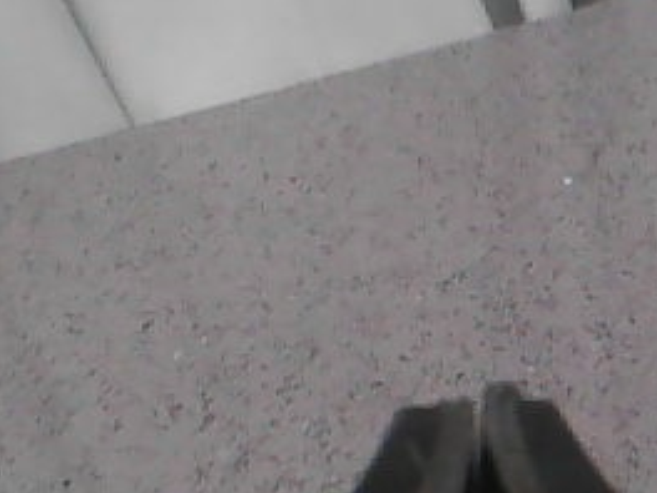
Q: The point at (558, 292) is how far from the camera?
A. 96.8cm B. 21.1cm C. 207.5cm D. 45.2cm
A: D.
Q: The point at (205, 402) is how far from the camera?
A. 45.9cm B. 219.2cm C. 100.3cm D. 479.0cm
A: A.
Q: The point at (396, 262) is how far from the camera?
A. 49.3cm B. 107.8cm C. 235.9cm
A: A.
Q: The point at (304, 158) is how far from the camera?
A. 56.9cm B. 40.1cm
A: A.
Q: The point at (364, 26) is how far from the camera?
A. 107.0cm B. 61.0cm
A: B.
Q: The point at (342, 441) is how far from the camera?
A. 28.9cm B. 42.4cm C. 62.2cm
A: B.
